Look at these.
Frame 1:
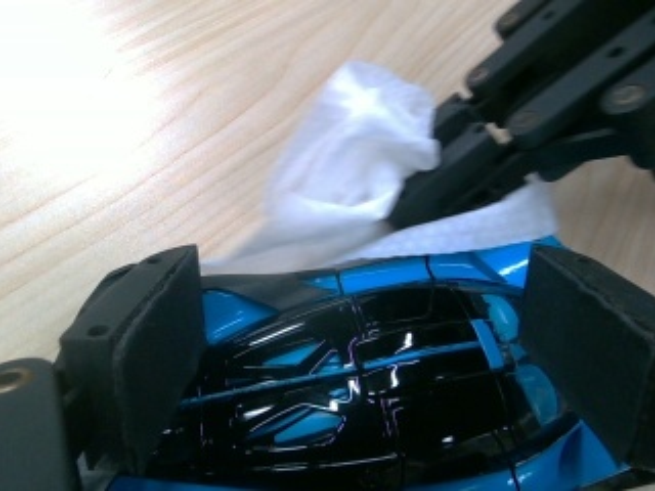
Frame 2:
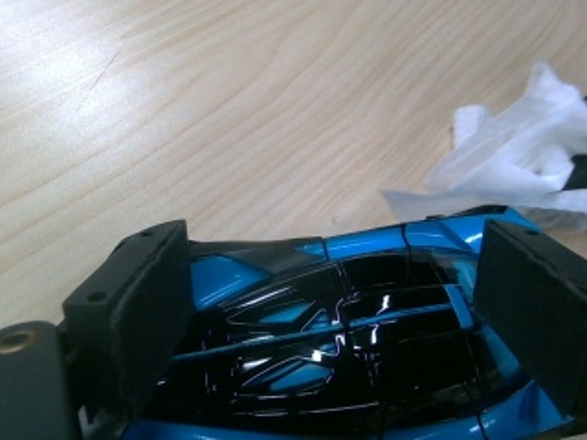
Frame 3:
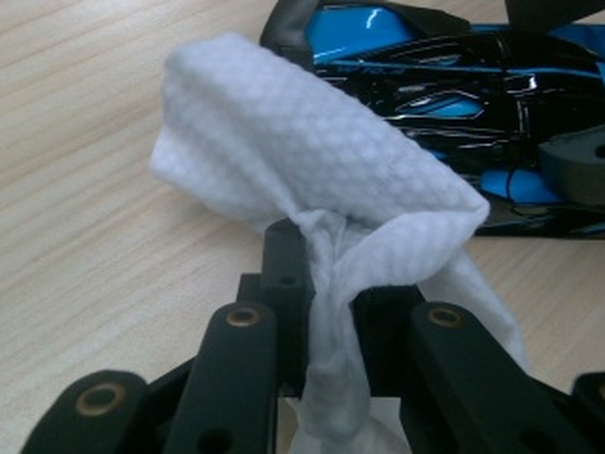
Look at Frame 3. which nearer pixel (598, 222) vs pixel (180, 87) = pixel (180, 87)
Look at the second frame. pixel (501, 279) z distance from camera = 8 cm
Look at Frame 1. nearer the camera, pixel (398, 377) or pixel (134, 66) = pixel (398, 377)
